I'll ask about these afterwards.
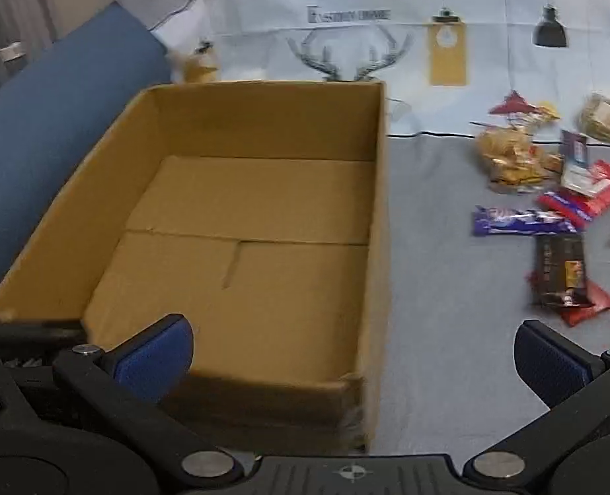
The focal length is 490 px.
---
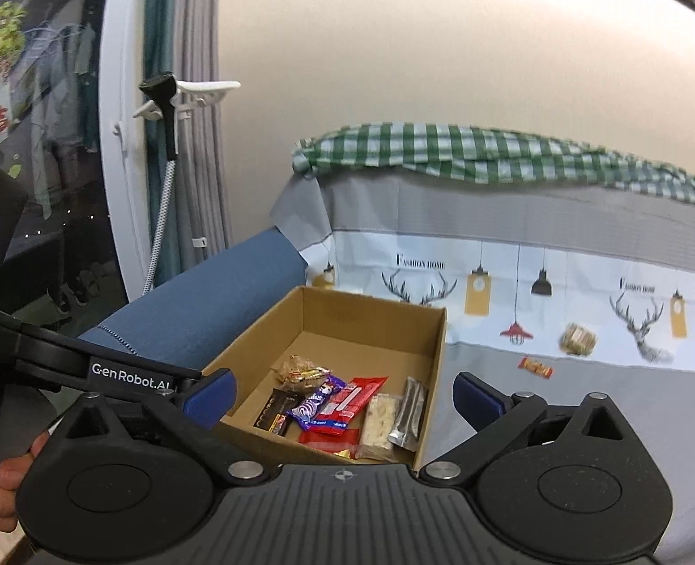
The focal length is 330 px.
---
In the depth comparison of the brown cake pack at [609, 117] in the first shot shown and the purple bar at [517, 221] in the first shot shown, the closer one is the purple bar.
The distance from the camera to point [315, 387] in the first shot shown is 0.25m.
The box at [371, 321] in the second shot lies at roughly 0.57m from the camera.
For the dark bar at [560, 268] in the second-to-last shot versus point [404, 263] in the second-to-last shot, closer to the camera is the dark bar at [560, 268] in the second-to-last shot.
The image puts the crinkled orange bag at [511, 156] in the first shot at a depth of 0.48m.
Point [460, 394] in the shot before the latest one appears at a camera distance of 0.35m.
